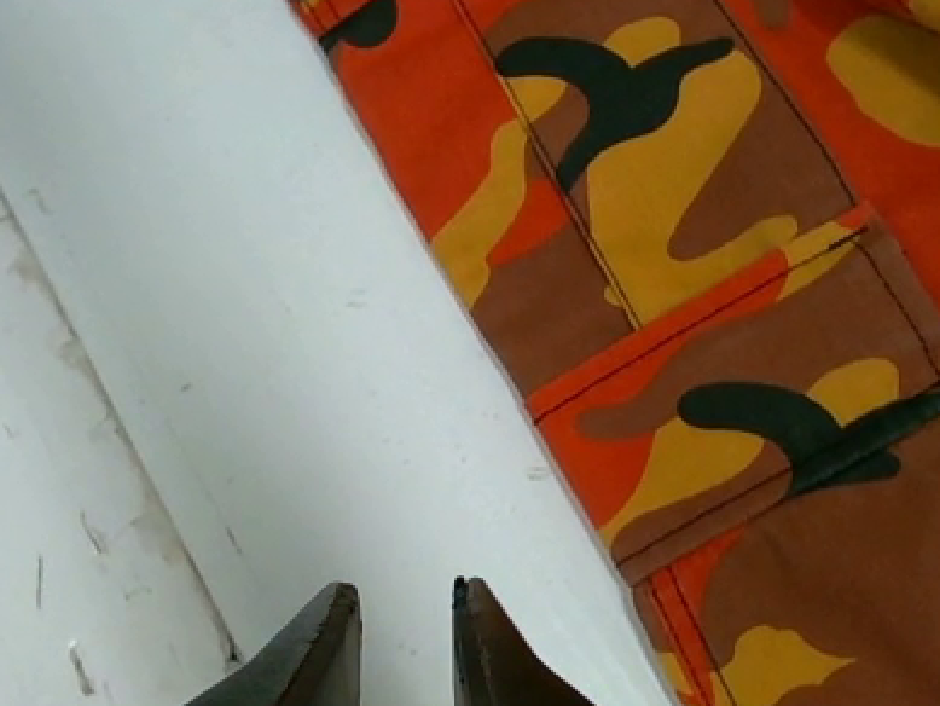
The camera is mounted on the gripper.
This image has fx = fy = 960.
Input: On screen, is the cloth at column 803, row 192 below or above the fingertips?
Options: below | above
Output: above
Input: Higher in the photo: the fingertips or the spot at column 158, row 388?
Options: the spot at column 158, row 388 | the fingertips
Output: the spot at column 158, row 388
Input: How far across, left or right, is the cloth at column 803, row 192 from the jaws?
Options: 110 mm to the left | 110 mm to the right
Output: 110 mm to the right
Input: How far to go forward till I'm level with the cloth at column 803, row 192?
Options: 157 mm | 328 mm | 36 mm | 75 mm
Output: 157 mm
